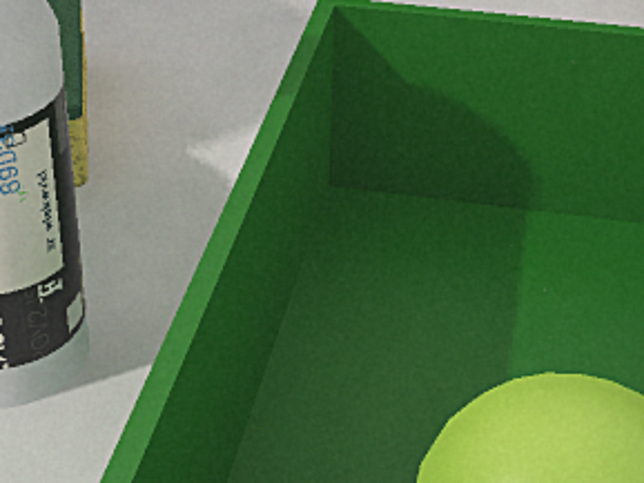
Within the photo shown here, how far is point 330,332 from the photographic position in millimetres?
426

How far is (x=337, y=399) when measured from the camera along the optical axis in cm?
40.1

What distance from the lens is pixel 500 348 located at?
422mm

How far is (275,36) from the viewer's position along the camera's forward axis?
600mm

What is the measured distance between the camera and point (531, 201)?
19.03 inches

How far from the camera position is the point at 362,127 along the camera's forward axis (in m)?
0.48

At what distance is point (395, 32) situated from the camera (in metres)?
0.46
